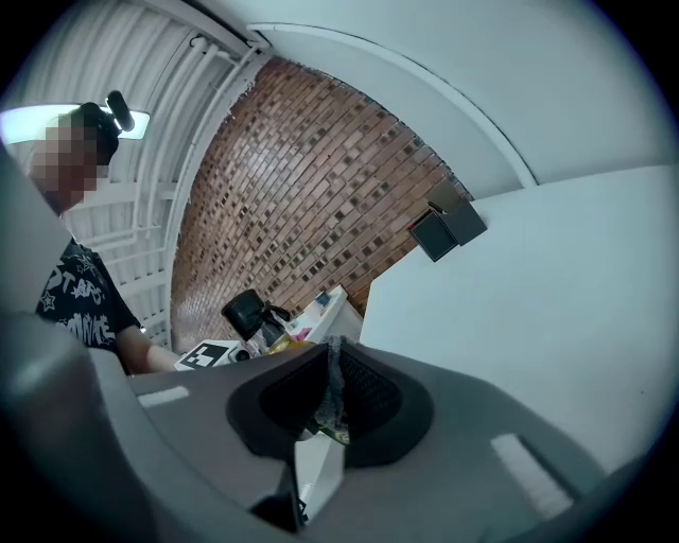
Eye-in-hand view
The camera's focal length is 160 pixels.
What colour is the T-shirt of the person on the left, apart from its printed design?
The T-shirt is black.

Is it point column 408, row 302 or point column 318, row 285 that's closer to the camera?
Point column 408, row 302.

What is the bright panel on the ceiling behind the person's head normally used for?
It is normally used to light the room.

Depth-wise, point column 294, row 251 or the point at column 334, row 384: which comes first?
The point at column 334, row 384.

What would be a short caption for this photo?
Gripper's view of a workshop room

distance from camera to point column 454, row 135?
14.7 inches.

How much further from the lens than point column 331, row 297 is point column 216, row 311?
23.3 inches.

